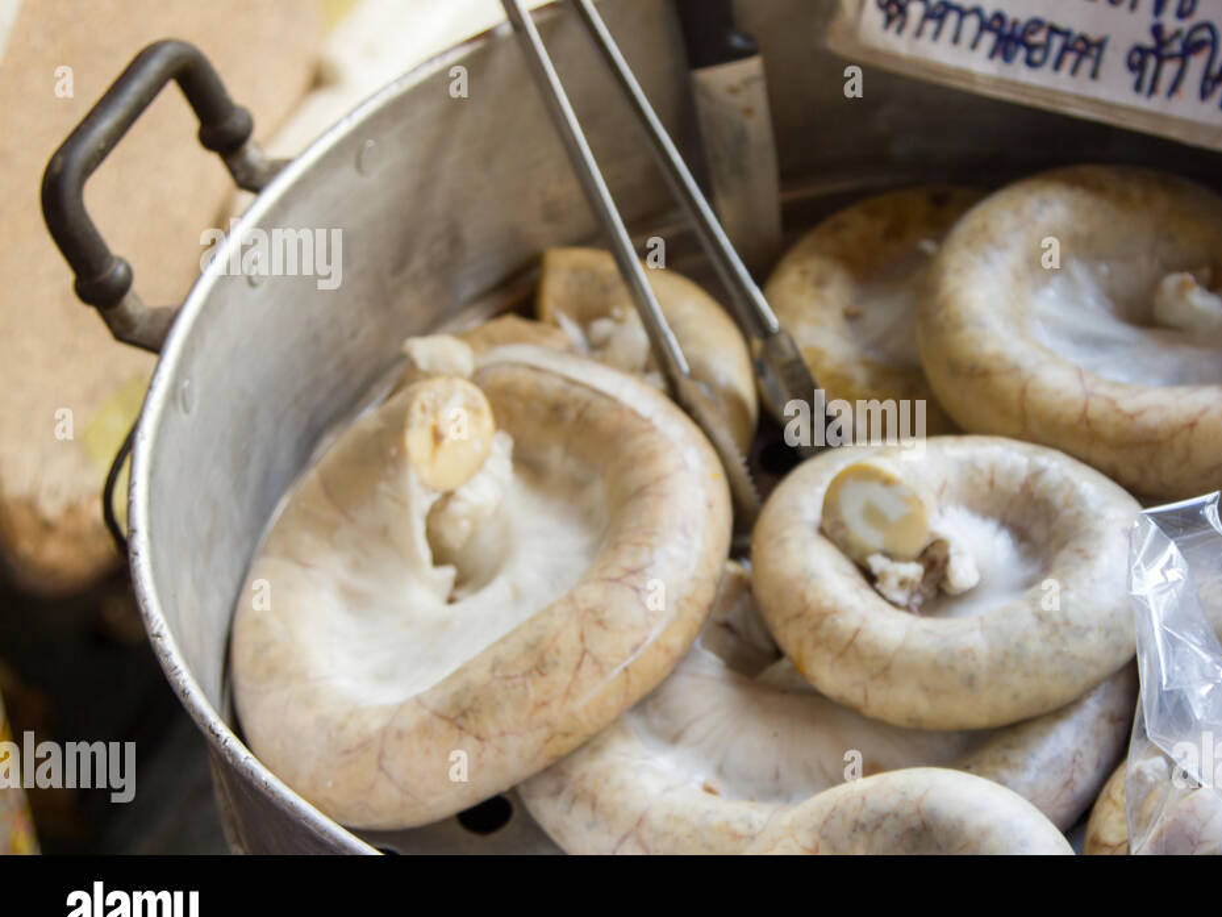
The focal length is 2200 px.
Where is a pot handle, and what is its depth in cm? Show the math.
Pixel: (96, 149)
Opposite edges: (86, 303), (195, 50)
Span in the image = sqrt((195 - 86)^2 + (303 - 50)^2) = 275 px
Real span ≈ 7.6 cm
Depth = focal length * real span / span in the image = 2200 * 7.6 / 275 = 60.8 cm
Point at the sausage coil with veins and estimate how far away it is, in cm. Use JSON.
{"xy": [1160, 341], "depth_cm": 66.9}
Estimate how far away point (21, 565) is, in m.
0.750
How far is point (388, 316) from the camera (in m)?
0.700
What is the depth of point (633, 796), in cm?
55.6
